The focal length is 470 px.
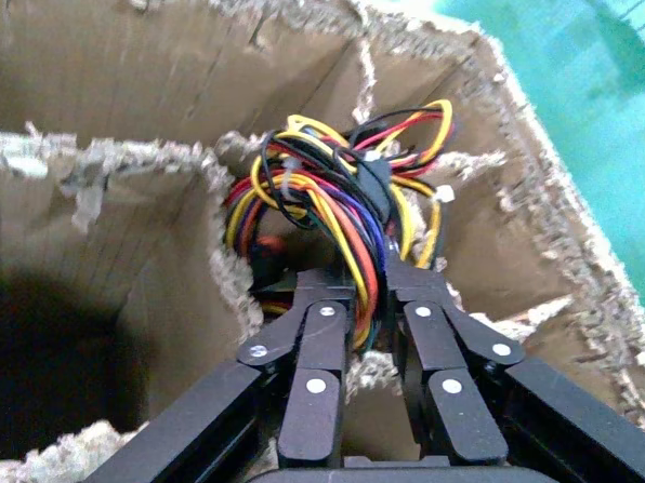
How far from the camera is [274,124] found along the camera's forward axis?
0.909 ft

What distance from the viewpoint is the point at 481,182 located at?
0.893 ft

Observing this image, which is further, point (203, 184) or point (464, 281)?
point (464, 281)

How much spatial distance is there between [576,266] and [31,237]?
24.1 cm

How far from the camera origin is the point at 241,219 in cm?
17.2

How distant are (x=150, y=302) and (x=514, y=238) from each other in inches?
7.60

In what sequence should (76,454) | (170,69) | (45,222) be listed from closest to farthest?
(76,454)
(45,222)
(170,69)

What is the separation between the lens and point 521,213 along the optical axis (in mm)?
256

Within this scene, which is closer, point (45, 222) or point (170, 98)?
point (45, 222)

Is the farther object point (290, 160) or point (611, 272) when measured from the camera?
point (611, 272)

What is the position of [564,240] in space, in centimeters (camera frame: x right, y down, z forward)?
(12.4, 0.0, 23.9)

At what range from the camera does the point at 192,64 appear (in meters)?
0.225

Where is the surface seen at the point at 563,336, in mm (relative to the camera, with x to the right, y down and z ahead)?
(125, 50, 240)

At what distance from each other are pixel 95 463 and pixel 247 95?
18.8 cm

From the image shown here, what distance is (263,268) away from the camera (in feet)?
0.583

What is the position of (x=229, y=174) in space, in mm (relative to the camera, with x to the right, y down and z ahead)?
(-36, -26, 183)

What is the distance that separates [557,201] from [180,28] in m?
0.201

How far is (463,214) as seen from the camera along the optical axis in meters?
0.284

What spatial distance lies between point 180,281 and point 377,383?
0.090m

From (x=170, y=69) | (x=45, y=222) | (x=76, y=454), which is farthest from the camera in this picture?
(x=170, y=69)

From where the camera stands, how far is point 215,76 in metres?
0.235

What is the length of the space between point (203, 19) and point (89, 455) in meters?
0.174

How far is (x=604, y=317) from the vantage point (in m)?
0.225
